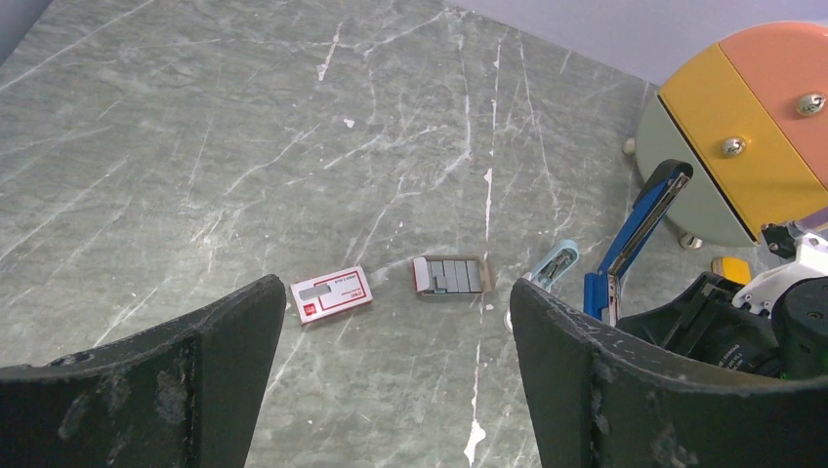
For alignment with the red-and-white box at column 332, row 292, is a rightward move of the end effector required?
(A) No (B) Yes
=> (A) No
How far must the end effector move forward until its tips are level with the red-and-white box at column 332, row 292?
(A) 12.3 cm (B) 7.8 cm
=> (A) 12.3 cm
